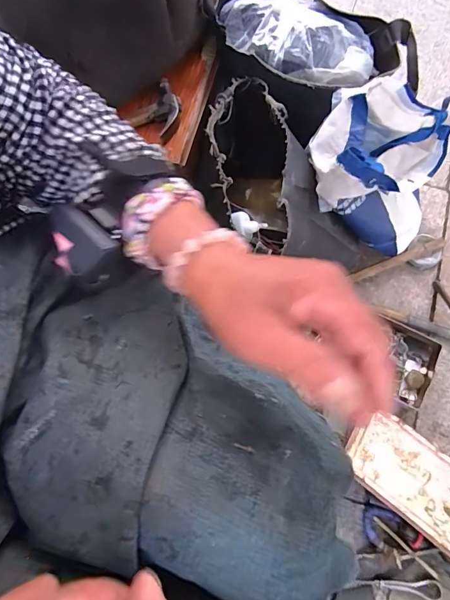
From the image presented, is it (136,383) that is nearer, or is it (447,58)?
(136,383)

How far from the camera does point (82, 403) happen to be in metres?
0.256

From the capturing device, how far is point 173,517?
0.247 m

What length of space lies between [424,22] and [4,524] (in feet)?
3.731

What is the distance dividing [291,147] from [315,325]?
1.234 feet

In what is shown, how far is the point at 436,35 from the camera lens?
31.33 inches

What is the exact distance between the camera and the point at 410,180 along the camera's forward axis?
0.540 meters

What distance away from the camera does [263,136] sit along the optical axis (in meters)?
0.614

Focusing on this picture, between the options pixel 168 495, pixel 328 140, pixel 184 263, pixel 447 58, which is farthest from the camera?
pixel 447 58

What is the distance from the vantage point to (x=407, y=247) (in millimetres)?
658

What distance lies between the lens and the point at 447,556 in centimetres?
54.4

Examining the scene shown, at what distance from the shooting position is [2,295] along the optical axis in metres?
0.281

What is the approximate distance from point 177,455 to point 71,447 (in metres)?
0.065

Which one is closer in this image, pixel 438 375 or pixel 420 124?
pixel 420 124

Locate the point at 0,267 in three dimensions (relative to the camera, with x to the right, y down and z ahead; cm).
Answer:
(-15.8, -2.6, 28.7)

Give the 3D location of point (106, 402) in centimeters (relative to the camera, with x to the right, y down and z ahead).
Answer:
(-7.2, 6.1, 25.8)

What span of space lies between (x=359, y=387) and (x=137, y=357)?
149mm

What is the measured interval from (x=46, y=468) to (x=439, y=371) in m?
0.589

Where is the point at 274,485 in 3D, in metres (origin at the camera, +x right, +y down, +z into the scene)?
(0.031, 0.108, 0.246)

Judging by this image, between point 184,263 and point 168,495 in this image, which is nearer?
point 184,263

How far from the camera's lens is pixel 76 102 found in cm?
26.4

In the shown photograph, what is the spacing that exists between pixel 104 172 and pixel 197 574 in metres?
0.253

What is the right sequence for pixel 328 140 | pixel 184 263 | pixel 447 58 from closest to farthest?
1. pixel 184 263
2. pixel 328 140
3. pixel 447 58
